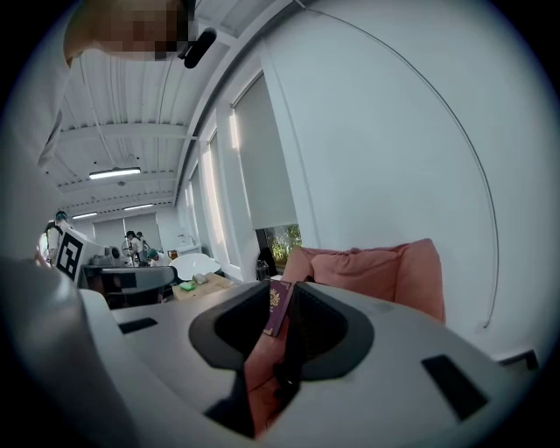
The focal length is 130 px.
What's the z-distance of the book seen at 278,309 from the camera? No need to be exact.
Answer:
Around 47 centimetres
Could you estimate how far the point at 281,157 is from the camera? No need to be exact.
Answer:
Around 98 centimetres
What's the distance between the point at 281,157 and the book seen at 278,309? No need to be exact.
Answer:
Around 99 centimetres
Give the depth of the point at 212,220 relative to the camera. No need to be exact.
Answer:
Around 203 centimetres
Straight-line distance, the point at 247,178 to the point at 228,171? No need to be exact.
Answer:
Around 21 centimetres
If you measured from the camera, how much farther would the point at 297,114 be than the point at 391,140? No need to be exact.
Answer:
Around 26 centimetres
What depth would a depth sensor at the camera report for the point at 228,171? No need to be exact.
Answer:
Around 130 centimetres
